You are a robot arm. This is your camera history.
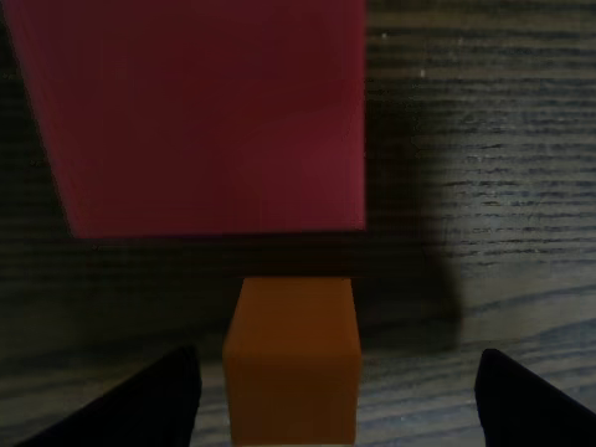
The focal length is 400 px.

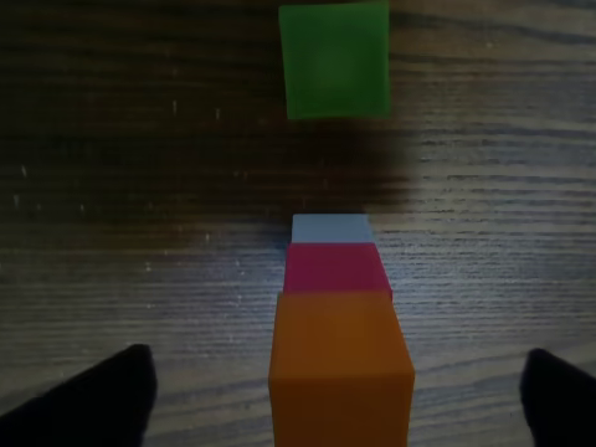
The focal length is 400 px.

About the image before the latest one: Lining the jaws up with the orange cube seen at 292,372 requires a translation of 0.6cm to the left and 1.9cm up.
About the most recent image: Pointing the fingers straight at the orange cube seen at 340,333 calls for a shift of 0.2cm to the right and 2.1cm up.
